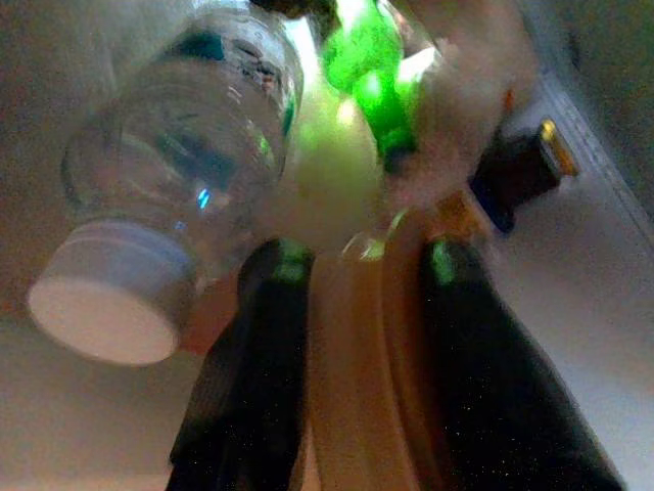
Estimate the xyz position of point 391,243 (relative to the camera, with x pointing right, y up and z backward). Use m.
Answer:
(0.012, 0.000, -0.081)

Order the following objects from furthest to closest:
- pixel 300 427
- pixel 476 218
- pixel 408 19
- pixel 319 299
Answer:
pixel 476 218 > pixel 408 19 > pixel 319 299 > pixel 300 427

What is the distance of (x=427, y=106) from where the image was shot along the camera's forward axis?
0.307m

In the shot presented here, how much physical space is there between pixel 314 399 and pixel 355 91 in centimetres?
28.8

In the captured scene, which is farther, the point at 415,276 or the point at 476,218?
the point at 476,218

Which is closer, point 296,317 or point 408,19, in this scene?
point 296,317

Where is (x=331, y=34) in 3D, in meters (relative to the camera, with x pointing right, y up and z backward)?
(0.001, 0.153, -0.298)

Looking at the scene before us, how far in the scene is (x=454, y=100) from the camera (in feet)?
1.022

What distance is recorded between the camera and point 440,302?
2.76 inches

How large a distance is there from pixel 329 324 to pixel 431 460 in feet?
0.091

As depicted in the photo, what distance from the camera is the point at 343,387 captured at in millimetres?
70

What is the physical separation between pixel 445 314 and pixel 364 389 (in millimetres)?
18

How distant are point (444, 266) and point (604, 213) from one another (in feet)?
1.314

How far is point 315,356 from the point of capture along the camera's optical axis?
0.075 meters

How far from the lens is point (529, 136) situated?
0.413 meters

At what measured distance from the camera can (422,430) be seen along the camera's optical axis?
0.205 ft

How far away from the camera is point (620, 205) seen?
1.272 ft
